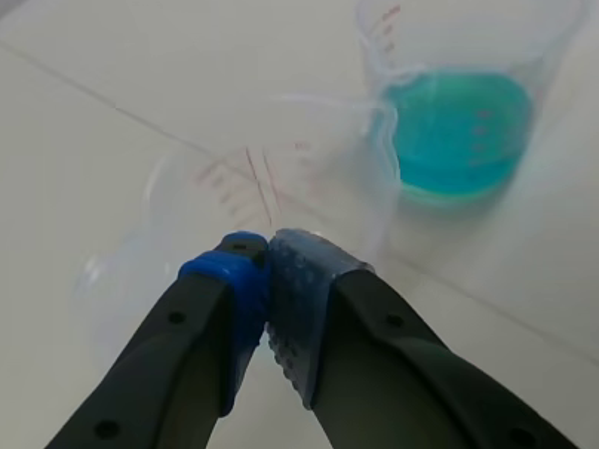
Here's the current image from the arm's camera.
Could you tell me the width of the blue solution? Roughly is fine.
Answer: About 63 mm.
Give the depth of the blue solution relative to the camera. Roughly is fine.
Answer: About 271 mm.
